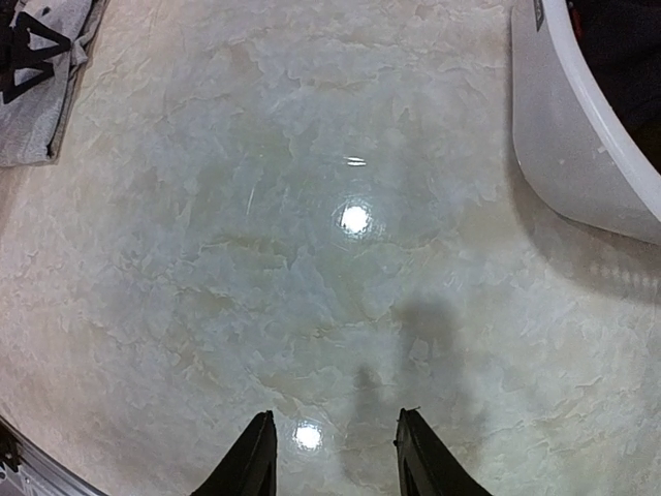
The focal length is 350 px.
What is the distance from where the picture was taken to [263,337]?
26.7 centimetres

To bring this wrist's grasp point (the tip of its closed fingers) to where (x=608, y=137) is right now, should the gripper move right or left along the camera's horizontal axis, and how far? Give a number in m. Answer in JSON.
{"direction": "right", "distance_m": 0.105}

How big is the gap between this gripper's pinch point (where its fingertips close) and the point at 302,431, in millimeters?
192

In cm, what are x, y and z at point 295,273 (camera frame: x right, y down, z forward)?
(-2.8, 2.0, 26.6)

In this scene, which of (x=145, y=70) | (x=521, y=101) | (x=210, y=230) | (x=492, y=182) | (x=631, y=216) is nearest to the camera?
(x=631, y=216)

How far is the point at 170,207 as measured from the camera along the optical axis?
0.29m

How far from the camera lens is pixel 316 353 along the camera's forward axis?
260 mm

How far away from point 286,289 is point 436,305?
0.11 meters

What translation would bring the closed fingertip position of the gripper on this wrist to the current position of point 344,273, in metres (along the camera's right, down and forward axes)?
(0.008, -0.033, 0.168)

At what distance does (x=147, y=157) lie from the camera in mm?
295

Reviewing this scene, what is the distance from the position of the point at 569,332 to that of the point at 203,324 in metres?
0.30

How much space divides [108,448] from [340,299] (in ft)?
1.01

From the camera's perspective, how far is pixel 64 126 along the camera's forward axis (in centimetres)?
32.0

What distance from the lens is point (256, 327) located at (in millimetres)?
268

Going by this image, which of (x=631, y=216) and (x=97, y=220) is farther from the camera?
(x=97, y=220)

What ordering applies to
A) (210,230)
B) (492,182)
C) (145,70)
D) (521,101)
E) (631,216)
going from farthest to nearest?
(145,70) → (210,230) → (492,182) → (521,101) → (631,216)

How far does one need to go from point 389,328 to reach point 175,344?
183 mm

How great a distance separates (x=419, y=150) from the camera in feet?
0.85

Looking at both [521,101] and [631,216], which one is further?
[521,101]

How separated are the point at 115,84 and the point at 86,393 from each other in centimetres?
33.9

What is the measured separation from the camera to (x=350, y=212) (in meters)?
0.26

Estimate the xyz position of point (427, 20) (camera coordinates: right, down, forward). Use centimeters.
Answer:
(8.5, -20.3, 26.4)

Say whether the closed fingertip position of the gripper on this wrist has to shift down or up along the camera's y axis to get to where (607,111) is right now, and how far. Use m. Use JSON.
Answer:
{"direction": "up", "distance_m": 0.106}

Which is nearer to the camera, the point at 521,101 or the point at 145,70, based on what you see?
the point at 521,101

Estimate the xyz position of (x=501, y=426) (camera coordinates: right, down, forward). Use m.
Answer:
(0.135, 0.143, 0.234)

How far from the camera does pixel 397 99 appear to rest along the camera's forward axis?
0.26m

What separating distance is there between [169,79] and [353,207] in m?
0.23
